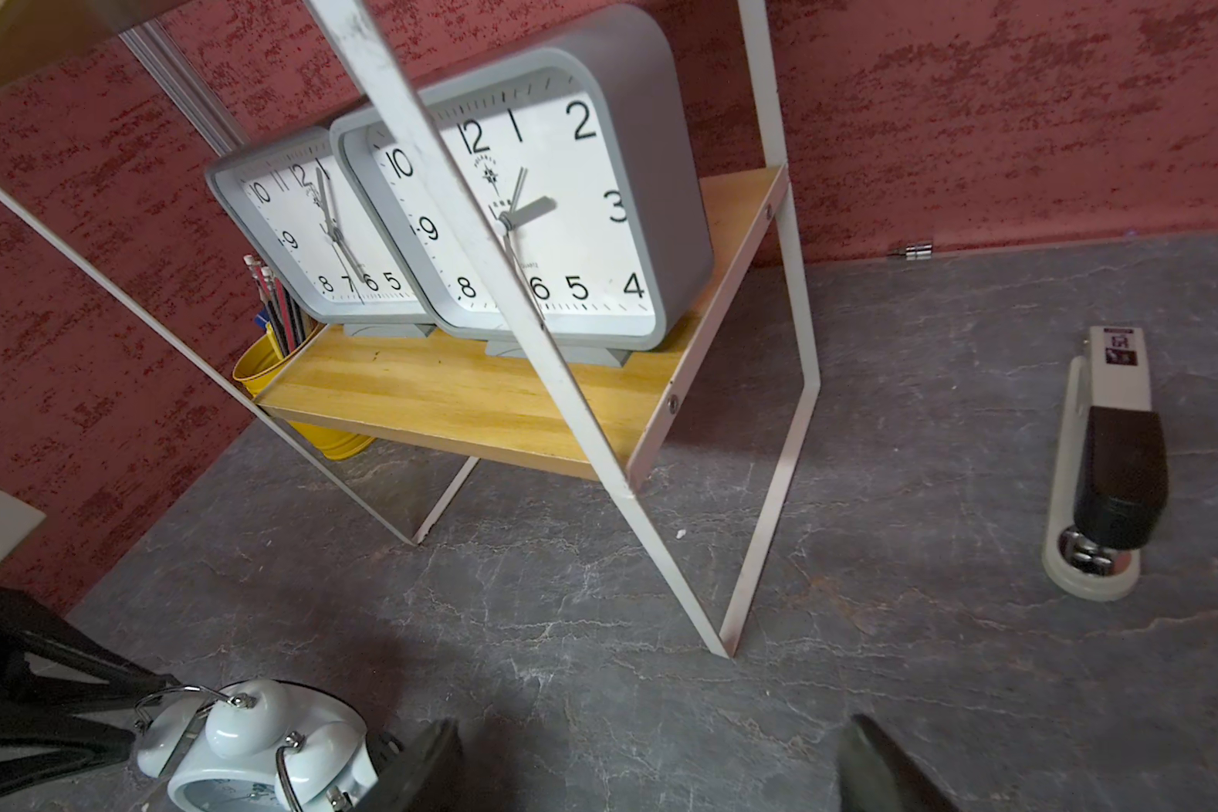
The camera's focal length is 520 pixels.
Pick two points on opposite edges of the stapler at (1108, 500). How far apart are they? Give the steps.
True span ≈ 15.0 cm
Edges: (1094, 600), (1133, 327)
Apparent span = sqrt((1133 - 1094)^2 + (600 - 327)^2) = 276 px
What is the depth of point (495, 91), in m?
0.176
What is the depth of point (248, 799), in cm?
30.1
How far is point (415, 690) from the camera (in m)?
0.354
